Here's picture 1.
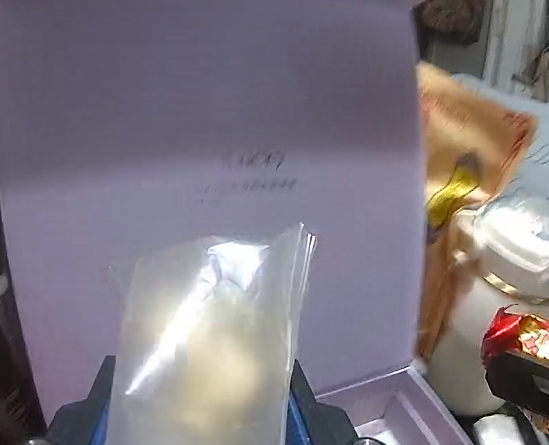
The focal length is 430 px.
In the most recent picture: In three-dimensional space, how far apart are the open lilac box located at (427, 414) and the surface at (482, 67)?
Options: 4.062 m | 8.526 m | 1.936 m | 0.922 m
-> 1.936 m
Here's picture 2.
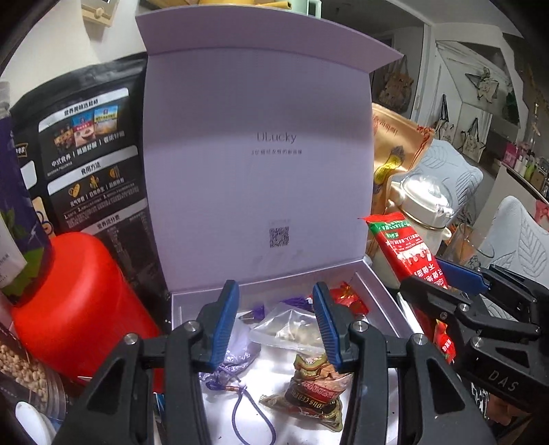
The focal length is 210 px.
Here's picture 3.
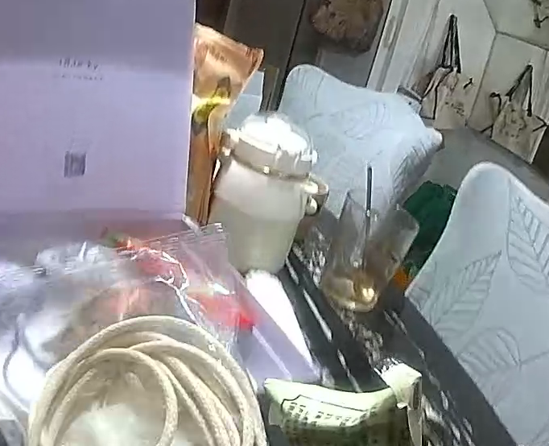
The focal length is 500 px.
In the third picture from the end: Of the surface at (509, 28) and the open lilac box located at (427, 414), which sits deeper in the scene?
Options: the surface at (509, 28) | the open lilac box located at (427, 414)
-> the surface at (509, 28)
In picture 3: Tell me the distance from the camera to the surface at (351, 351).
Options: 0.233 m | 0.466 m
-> 0.466 m
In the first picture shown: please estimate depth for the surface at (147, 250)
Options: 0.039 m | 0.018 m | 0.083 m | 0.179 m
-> 0.179 m
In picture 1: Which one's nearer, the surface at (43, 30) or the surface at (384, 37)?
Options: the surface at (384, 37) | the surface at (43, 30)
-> the surface at (43, 30)
